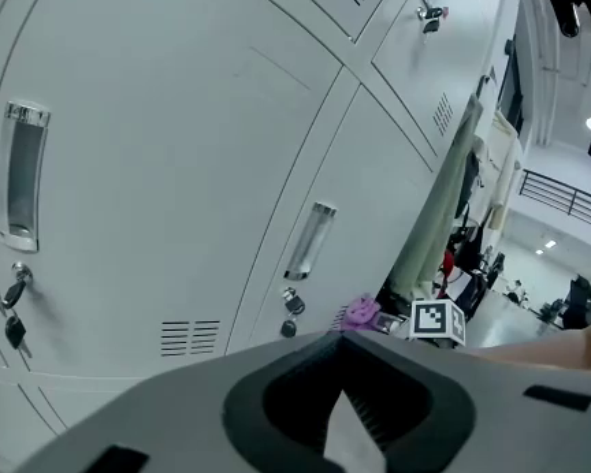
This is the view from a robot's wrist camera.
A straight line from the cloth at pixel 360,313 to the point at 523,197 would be 657.5 centimeters long.
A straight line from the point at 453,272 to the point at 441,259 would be 96.5 centimeters long.
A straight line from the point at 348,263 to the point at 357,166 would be 15.7 centimeters long.
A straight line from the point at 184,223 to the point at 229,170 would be 6.1 centimeters long.
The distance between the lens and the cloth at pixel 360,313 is 38.8 centimeters.
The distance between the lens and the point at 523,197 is 335.2 centimeters.
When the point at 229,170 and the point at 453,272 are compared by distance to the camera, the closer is the point at 229,170.
